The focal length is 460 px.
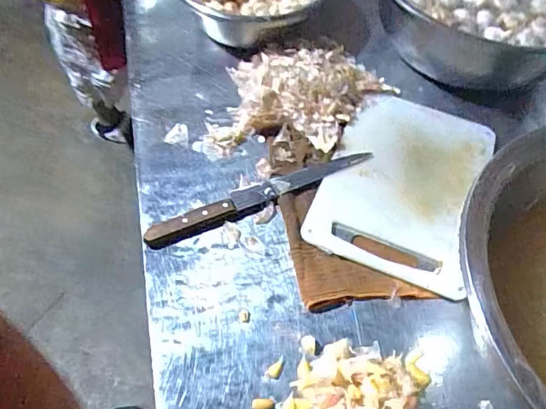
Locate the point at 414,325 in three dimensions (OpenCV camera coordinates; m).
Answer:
(0.182, 0.156, 0.597)

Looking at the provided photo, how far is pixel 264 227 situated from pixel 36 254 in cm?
112.7

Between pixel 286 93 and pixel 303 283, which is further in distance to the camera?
pixel 286 93

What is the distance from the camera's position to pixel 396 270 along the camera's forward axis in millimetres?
634

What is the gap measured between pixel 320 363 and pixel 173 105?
493 millimetres

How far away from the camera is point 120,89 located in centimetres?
134.3

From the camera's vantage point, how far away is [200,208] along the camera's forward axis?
660mm

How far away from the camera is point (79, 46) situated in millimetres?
1239

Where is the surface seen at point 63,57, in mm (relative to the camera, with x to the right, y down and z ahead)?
(-573, -403, 1268)

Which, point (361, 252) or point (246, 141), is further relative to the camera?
point (246, 141)

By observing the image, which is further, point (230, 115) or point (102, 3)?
point (102, 3)

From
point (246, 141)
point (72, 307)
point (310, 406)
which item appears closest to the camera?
point (310, 406)

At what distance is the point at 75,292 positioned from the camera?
1437mm

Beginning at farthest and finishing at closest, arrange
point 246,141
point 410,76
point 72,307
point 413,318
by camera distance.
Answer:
point 72,307
point 410,76
point 246,141
point 413,318

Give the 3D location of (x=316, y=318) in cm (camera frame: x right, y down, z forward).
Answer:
(5.6, 14.6, 59.5)

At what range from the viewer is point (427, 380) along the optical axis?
1.831 ft

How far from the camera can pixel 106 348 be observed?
1.347m

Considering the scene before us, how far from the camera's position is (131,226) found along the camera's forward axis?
1569mm

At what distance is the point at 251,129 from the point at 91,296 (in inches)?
37.45

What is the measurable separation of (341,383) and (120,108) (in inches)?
45.92

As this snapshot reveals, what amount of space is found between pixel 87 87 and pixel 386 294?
111.3cm

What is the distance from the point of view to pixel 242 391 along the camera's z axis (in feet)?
1.776

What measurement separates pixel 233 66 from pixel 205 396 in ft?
1.883
